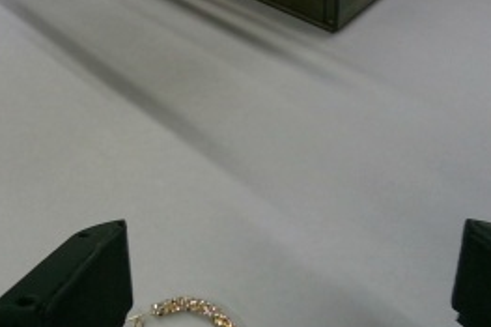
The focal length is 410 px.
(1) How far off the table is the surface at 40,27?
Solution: 0.0cm
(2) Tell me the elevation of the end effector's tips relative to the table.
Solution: 3.7cm
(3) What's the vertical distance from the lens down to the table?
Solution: 13.6cm
